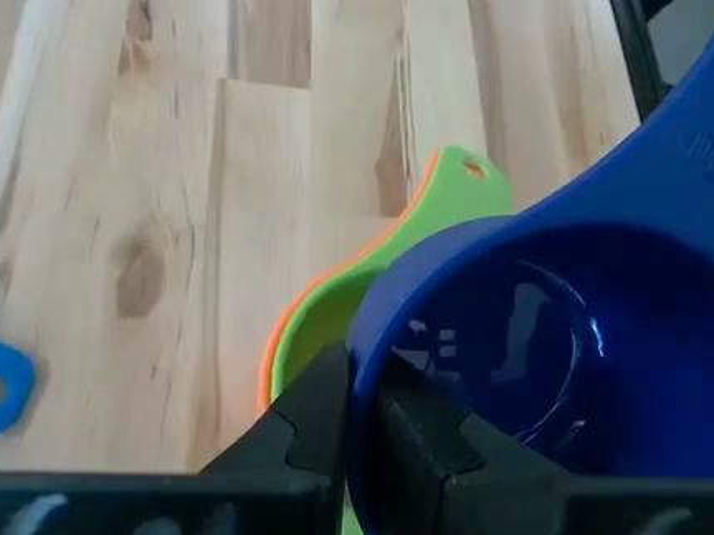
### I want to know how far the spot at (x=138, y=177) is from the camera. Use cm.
The camera is 22 cm from the spot at (x=138, y=177).

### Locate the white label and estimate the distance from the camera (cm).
There isn't a white label in this view.

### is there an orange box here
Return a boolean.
False

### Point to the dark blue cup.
(x=589, y=354)

